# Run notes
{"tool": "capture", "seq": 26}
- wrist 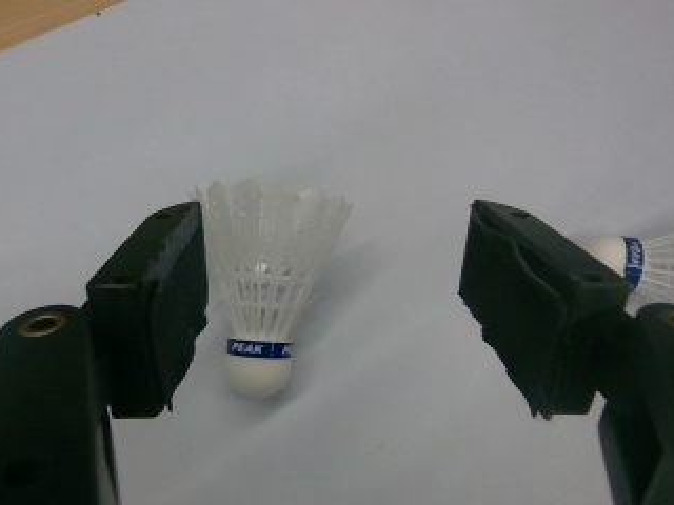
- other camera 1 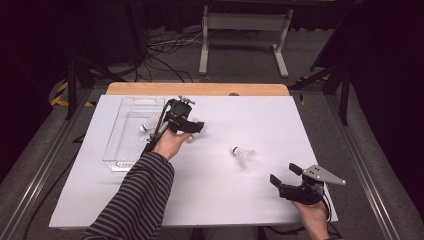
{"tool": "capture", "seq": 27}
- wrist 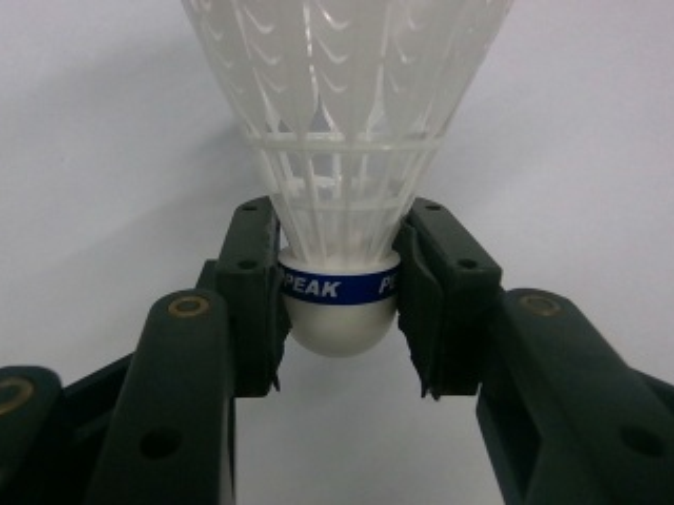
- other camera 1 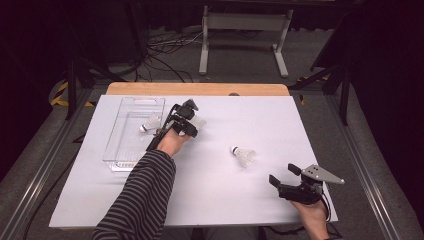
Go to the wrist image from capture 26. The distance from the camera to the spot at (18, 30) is 24.5cm.
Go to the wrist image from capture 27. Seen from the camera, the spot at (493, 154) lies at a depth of 14.7cm.
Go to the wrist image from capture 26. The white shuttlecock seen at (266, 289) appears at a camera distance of 16.7cm.
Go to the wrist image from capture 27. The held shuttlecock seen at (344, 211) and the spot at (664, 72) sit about 14.5cm from each other.
